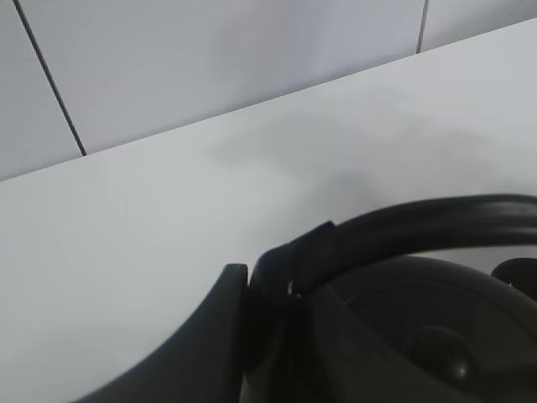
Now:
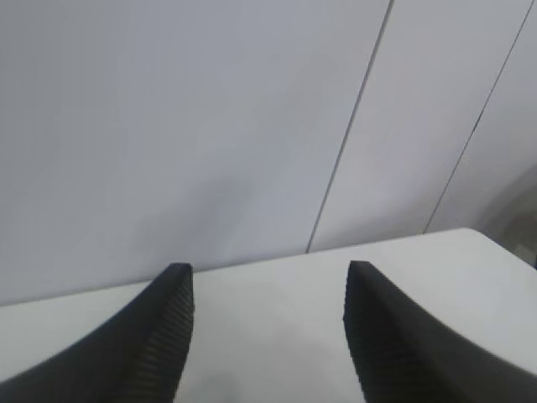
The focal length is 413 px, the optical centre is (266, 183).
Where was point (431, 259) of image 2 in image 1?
out of view
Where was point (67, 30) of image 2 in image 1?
out of view
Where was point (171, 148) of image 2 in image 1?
out of view
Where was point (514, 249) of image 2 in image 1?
out of view
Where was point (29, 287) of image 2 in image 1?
[105, 132]
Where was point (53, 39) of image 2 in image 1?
out of view
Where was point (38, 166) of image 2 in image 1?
out of view
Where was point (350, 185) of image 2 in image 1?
out of view
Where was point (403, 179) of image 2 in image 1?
out of view
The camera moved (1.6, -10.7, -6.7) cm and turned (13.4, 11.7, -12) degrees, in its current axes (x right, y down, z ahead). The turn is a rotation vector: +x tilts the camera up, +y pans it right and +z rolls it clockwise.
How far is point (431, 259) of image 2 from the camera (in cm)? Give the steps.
Match in image 1: out of view, so can't triangulate
Estimated depth ~ 66.7 cm
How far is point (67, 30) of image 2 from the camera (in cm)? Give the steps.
Match in image 1: out of view, so can't triangulate
Estimated depth ~ 32.2 cm
